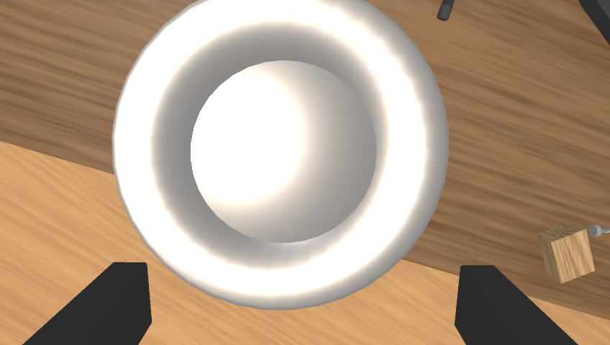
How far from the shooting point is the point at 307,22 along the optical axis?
278 mm

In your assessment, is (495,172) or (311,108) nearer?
(311,108)

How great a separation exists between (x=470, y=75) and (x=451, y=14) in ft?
0.15

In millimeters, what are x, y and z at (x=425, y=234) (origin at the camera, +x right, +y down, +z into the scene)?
(94, 49, 333)

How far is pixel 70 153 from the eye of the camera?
29.5 centimetres

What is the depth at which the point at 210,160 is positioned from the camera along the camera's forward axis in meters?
0.30

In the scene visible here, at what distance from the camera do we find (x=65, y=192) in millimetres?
304

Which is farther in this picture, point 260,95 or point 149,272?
point 149,272

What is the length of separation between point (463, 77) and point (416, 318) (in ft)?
0.65

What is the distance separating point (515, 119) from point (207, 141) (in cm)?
22.7

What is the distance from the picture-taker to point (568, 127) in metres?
0.32

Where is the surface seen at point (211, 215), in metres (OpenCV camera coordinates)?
(-0.068, 0.032, 0.309)

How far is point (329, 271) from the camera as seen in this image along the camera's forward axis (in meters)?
0.32

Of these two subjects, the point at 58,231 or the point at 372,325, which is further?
the point at 372,325

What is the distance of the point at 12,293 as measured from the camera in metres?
0.32

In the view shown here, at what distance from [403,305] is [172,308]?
7.30 inches

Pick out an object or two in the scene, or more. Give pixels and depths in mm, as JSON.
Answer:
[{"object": "bolt", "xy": [597, 230], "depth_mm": 335}, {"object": "plate", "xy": [280, 148], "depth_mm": 303}, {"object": "block", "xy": [566, 251], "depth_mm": 328}]

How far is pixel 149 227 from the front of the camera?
29.8cm
